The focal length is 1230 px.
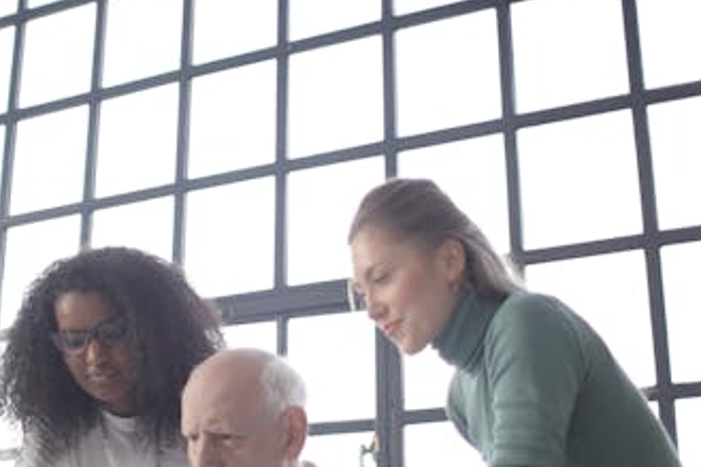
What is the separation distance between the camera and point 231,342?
3.53 meters

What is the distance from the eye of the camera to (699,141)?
3104mm

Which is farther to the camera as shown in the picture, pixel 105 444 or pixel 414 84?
pixel 414 84

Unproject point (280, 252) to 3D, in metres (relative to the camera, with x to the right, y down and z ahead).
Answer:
(-0.20, 0.06, 3.54)

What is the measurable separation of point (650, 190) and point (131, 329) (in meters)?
1.36

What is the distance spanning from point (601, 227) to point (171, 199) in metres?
1.37

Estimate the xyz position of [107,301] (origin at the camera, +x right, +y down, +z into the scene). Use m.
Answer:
(-0.51, 0.14, 2.55)

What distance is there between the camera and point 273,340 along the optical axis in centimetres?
348

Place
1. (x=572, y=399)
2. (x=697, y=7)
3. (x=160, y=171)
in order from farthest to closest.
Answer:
(x=160, y=171)
(x=697, y=7)
(x=572, y=399)

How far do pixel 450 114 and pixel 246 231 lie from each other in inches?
27.5

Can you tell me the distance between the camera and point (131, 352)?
253 cm

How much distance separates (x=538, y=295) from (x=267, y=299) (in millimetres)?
1795

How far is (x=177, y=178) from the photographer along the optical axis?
379 cm

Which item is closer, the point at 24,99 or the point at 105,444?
the point at 105,444

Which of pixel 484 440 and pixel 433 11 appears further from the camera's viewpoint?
pixel 433 11

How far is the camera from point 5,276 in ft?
13.2

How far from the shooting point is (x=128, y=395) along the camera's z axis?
253 centimetres

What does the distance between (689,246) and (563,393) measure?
146cm

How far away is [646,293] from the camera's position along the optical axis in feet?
9.94

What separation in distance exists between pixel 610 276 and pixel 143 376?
123 cm

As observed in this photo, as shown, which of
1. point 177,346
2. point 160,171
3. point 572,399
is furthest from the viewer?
point 160,171

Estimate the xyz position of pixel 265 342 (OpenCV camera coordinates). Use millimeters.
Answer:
(-245, 312, 3500)

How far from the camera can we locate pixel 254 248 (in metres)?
3.61
